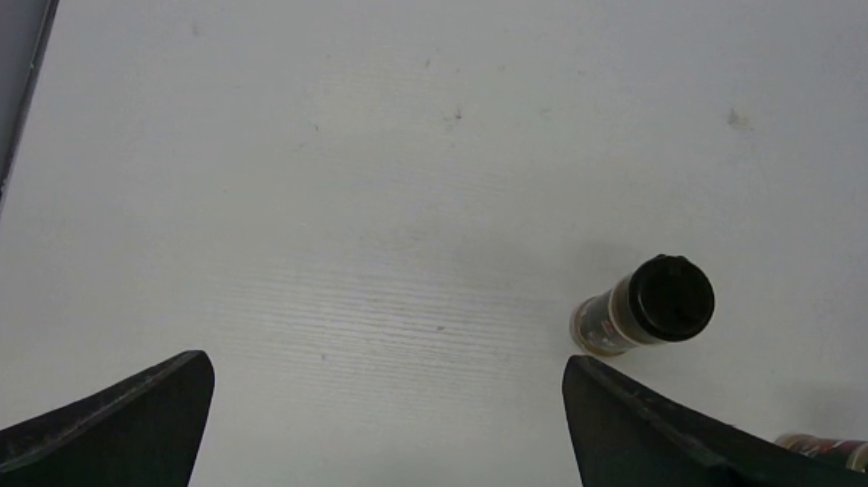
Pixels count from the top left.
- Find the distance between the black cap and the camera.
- 0.274 m
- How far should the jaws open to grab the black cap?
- 0.039 m
